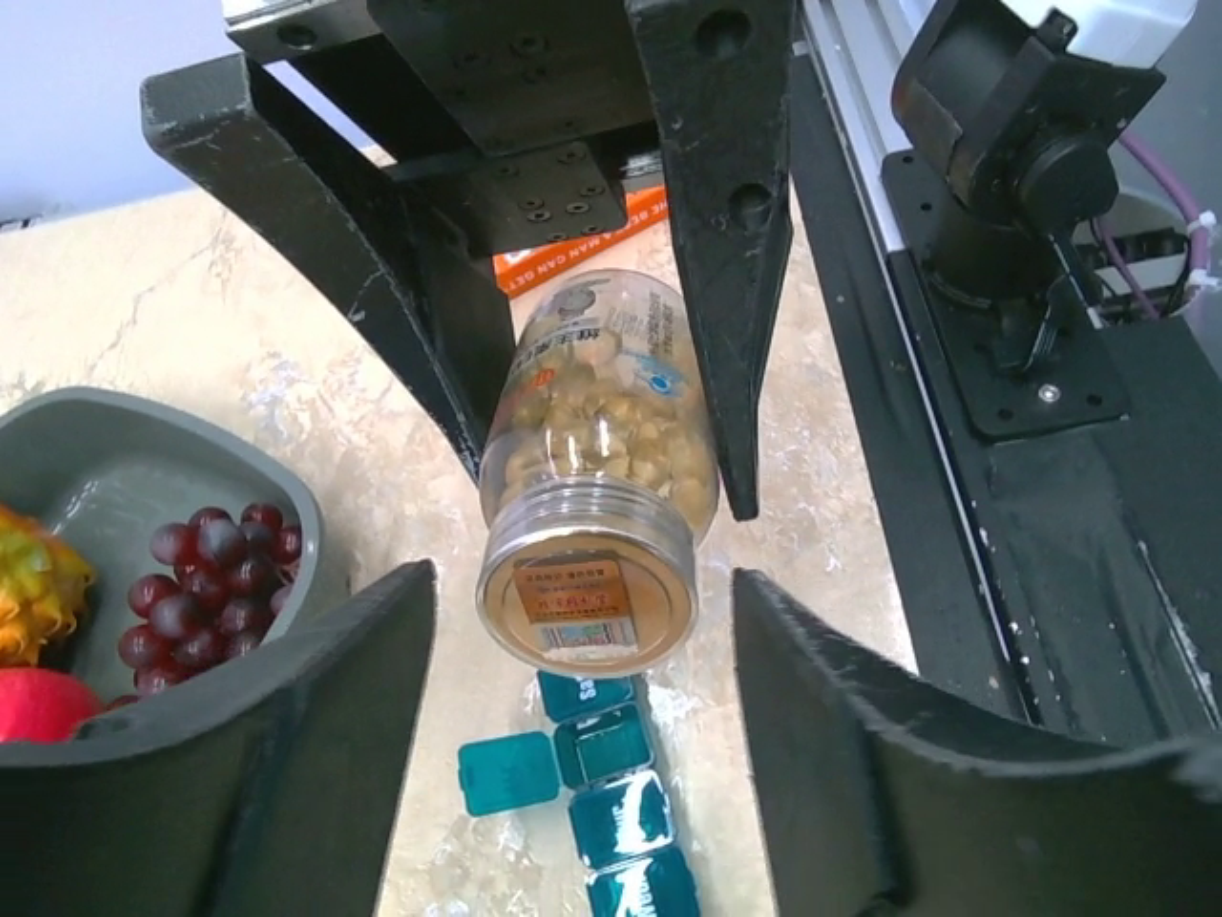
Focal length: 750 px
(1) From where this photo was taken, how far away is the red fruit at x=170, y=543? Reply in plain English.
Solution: Close to 0.339 m.
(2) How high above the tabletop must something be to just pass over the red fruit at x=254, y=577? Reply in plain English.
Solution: It reaches 0.052 m.
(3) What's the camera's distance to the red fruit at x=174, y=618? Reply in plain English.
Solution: The camera is 0.323 m from the red fruit at x=174, y=618.
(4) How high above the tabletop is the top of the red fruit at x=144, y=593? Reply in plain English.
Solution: Its top is 0.068 m up.
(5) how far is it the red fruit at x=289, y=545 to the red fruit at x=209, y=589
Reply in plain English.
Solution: That's roughly 0.042 m.
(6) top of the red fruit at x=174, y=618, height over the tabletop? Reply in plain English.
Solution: Its top is 0.071 m up.
